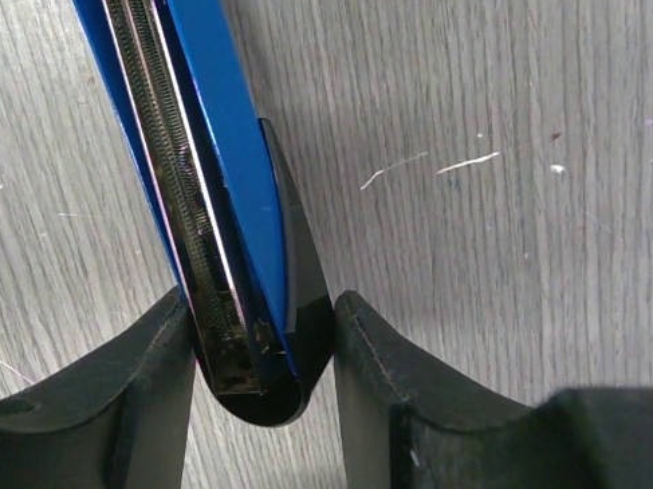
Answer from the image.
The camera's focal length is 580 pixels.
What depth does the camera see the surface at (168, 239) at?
about 12.1 centimeters
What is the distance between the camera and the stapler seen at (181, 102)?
about 11.0 centimeters
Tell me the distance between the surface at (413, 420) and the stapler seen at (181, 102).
about 7.5 centimeters
